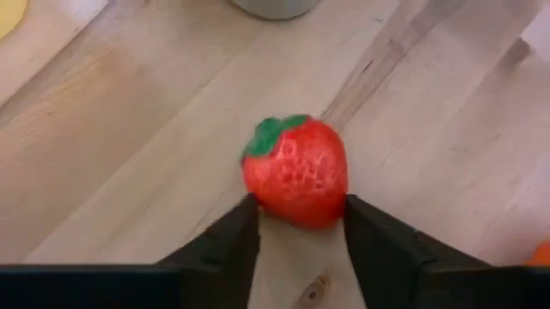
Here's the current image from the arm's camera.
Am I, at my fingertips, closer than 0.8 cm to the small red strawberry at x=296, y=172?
nope
